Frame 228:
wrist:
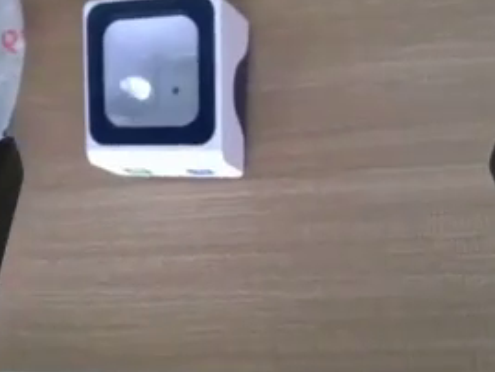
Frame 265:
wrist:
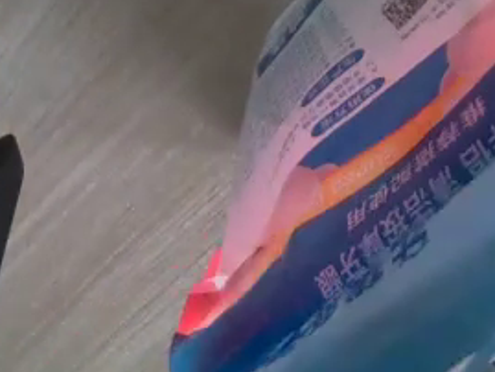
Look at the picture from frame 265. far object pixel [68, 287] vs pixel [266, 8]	pixel [68, 287]
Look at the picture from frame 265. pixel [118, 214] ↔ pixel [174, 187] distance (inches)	1.1
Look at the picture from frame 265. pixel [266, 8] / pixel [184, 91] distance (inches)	1.7
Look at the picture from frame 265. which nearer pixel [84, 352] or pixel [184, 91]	pixel [184, 91]
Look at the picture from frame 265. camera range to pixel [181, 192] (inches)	9.7
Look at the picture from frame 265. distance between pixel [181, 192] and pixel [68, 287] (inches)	2.9
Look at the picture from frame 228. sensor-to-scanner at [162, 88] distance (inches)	14.4
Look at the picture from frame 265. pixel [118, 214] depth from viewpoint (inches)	10.0
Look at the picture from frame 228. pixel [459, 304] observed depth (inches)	14.4
